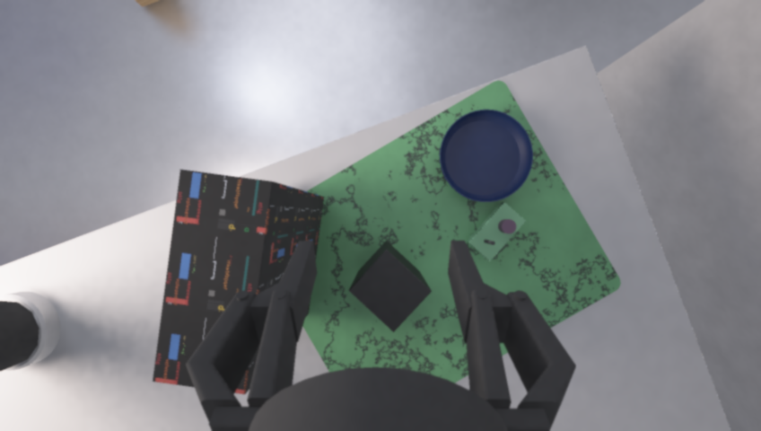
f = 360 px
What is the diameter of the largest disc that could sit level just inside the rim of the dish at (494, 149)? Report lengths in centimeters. ~10.5 cm
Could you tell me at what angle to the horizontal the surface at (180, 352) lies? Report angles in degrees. ~0 degrees
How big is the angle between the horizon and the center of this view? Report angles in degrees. ~89 degrees
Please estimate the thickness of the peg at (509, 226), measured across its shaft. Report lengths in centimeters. ~1.6 cm
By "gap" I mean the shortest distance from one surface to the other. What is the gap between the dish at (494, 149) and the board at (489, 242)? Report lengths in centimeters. ~0.5 cm
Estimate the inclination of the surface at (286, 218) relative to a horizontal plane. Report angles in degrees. ~90 degrees
